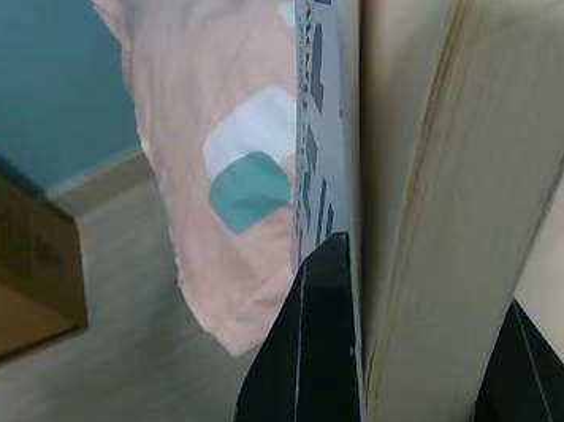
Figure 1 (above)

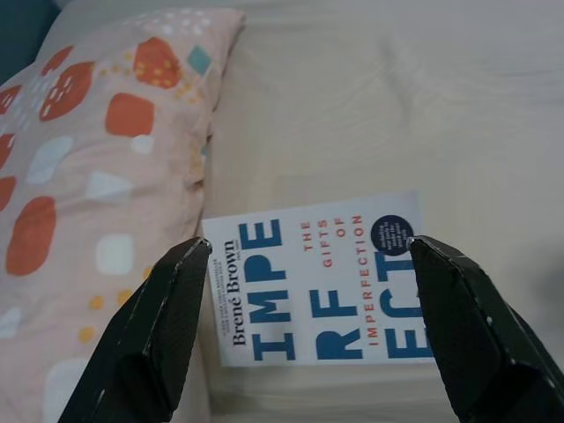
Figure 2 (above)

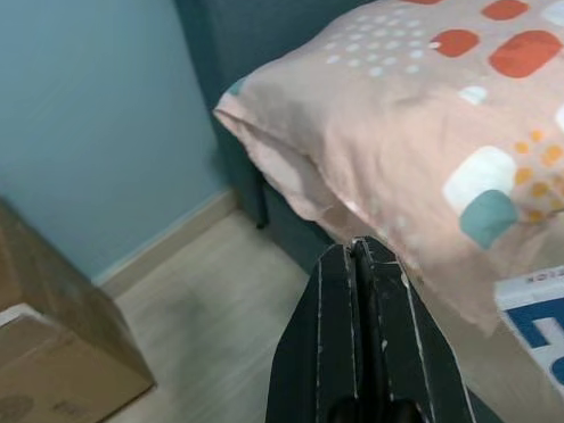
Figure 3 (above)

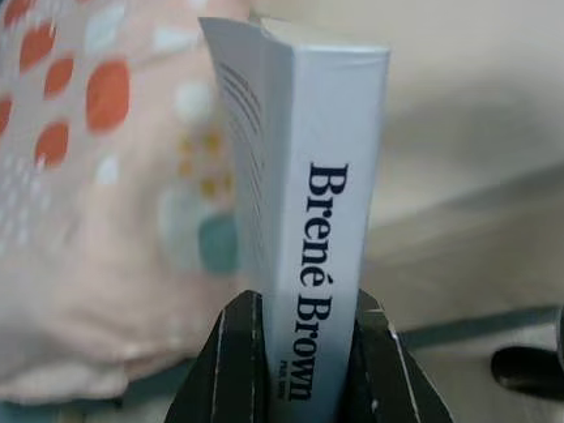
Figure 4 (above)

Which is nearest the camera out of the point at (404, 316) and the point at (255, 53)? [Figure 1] the point at (404, 316)
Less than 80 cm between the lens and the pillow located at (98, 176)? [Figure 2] yes
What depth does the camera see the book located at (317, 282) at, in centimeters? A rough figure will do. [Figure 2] about 32 cm
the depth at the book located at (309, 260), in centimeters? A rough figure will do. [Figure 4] about 7 cm
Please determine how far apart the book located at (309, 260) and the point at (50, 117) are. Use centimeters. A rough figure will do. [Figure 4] about 50 cm
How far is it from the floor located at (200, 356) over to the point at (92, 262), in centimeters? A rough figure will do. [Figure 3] about 25 cm
